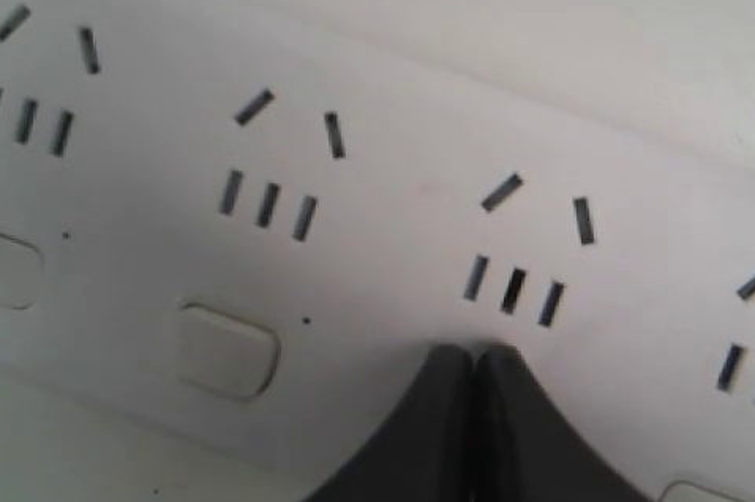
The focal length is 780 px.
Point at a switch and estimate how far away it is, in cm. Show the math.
Position in the image: (225, 348)
Opposite edges: (181, 339), (273, 372)
Apparent size = sqrt((273 - 181)^2 + (372 - 339)^2) = 98 px
Actual size ≈ 1.7 cm
Depth = focal length * actual size / apparent size = 780 * 1.7 / 98 = 13.5 cm
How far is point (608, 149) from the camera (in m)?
0.12
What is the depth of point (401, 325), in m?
0.13
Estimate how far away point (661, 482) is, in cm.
12.5
